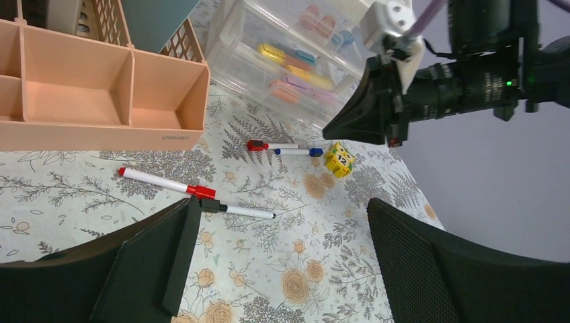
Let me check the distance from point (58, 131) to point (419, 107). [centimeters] 35.1 cm
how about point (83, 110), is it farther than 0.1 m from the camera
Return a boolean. True
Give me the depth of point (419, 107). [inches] 12.0 in
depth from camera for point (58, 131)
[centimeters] 25.7 cm
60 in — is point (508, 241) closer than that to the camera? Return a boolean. True
